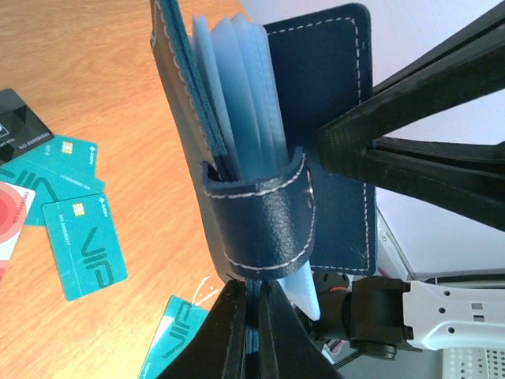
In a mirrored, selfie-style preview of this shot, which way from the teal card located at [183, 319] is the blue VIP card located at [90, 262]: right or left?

Right

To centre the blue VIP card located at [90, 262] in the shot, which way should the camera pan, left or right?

Left

